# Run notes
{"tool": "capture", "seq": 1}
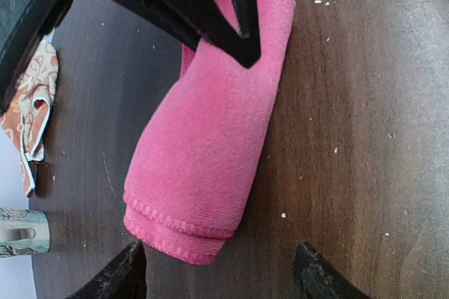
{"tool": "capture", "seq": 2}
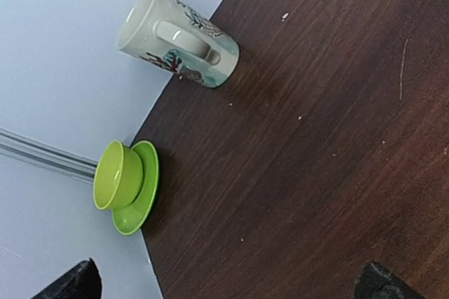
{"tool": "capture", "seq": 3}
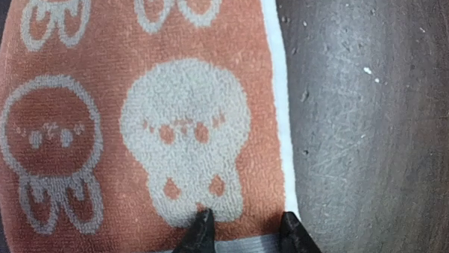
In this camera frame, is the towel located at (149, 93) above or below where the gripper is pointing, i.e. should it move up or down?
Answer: up
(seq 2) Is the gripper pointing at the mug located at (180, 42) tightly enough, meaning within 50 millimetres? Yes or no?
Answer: no
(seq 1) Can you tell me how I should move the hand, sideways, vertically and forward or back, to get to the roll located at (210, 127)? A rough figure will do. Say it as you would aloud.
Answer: left by four millimetres / up by forty millimetres / forward by forty millimetres
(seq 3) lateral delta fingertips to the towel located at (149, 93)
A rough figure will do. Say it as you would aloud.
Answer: left by thirty-six millimetres
